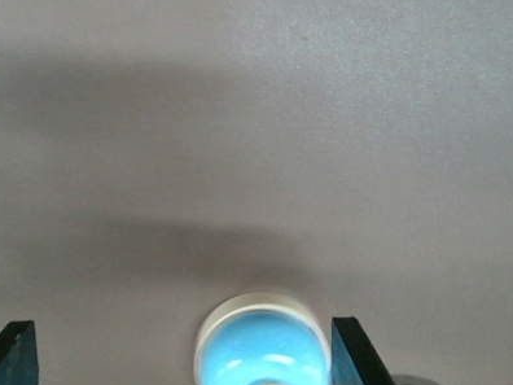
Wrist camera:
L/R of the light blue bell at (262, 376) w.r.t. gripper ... right
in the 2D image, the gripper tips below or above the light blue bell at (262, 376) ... above
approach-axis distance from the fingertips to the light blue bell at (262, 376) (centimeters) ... 4
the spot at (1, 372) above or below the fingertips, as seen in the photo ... below
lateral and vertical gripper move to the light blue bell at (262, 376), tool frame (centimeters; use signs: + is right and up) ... [3, -4]
